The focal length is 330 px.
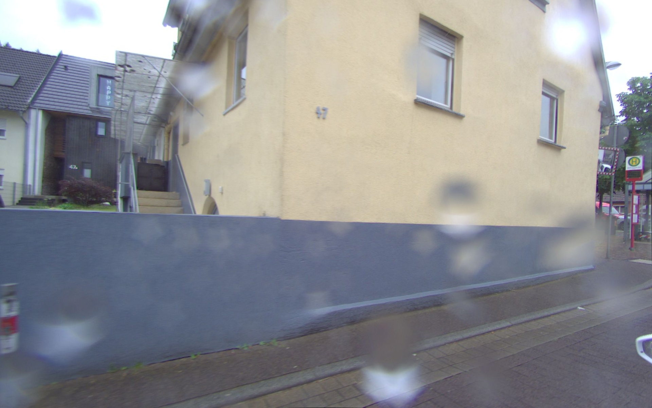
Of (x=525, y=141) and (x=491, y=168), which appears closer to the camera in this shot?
(x=491, y=168)

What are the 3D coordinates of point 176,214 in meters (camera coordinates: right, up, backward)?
(-3.85, -0.18, -8.44)

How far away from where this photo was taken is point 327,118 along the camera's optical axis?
3894mm

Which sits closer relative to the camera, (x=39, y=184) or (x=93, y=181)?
(x=93, y=181)

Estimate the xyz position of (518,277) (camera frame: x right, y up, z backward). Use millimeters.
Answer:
(3606, -1296, -6339)

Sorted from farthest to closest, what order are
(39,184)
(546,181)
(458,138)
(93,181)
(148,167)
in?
(39,184) > (93,181) > (148,167) > (546,181) > (458,138)

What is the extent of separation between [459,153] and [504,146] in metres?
1.29

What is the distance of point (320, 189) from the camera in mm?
3846

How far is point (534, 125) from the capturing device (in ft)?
21.5

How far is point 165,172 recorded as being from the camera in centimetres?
1058

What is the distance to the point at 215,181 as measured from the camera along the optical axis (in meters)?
5.91

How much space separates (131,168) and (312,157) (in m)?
6.64

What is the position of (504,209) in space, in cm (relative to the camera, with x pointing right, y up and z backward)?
(321, -5, -610)

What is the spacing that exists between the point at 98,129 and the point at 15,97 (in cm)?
444

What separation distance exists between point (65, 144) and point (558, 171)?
2712cm

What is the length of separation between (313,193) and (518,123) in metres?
4.59

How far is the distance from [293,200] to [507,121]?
176 inches

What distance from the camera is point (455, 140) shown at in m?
5.16

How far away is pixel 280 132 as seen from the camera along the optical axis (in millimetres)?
3598

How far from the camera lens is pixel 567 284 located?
669 centimetres

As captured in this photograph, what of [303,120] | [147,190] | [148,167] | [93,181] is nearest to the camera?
[303,120]

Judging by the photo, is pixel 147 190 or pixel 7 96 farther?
pixel 7 96

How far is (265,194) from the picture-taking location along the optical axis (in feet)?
12.5
